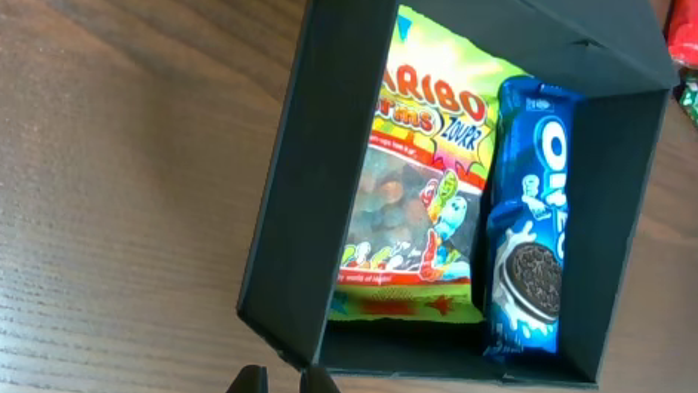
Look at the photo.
The longest measurement of the Oreo packet at column 529, row 187 is around 16.6 centimetres.
In this photo, of the box and the Oreo packet at column 529, row 187, the more distant one is the Oreo packet.
